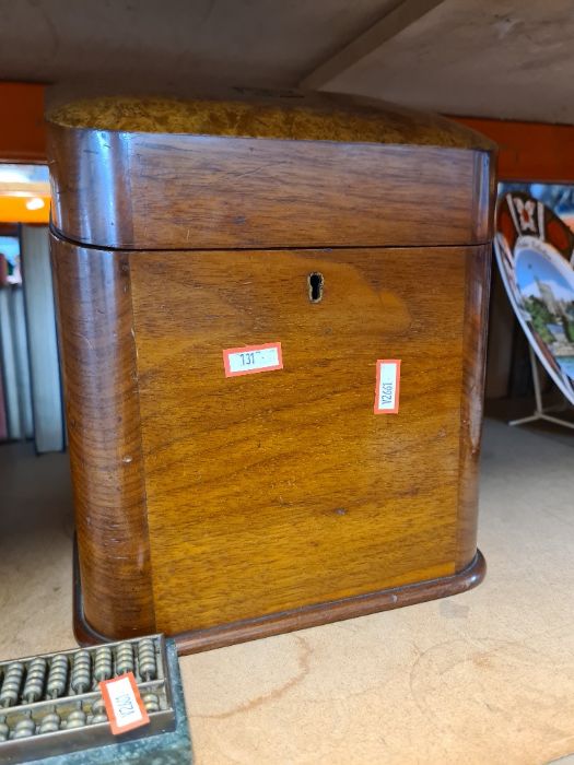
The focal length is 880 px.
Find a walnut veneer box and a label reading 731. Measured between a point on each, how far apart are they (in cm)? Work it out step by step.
Walnut veneer box: pixel (319, 380), depth ~ 42.2 cm
Label reading 731: pixel (252, 359), depth ~ 40.7 cm
Difference in the image plane ~ 3.3 cm
Depth difference = 42.2 - 40.7 = 1.5 cm
Total distance = sqrt(difference in the image plane**2 + depth difference**2) = sqrt(3.3**2 + 1.5**2) = 3.6 cm
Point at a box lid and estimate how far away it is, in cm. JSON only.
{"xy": [267, 174], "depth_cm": 39.0}
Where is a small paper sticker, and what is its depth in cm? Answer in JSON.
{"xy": [124, 704], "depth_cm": 36.6}
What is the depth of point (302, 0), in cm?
46.5
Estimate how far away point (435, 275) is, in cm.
43.3
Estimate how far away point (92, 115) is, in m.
0.37
